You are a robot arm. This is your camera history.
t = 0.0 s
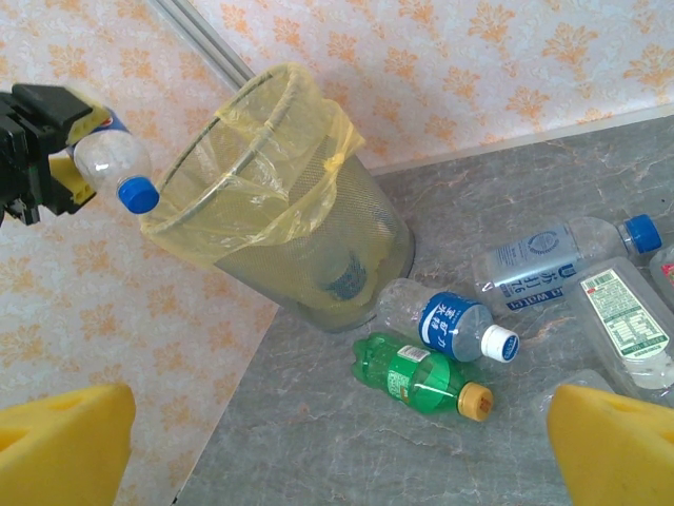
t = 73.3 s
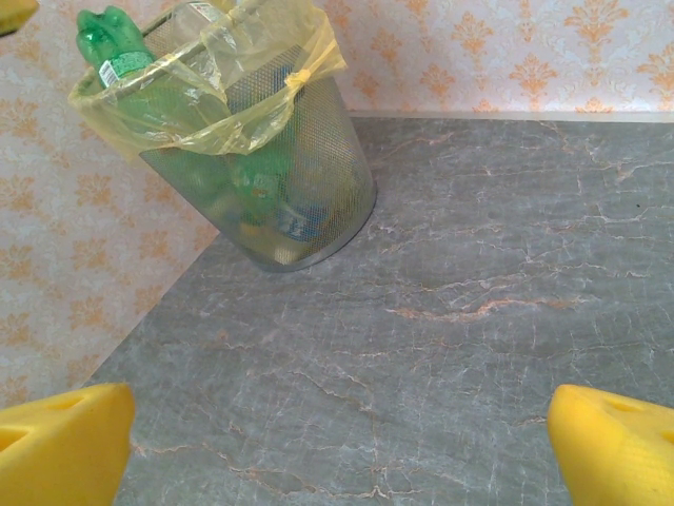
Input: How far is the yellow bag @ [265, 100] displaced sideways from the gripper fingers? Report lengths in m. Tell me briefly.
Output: Approximately 0.066 metres to the left.
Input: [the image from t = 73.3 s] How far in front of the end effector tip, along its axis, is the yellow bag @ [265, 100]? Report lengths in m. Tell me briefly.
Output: Something like 0.304 metres.
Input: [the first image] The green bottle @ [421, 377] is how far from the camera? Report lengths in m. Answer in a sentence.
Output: That's 0.389 metres.
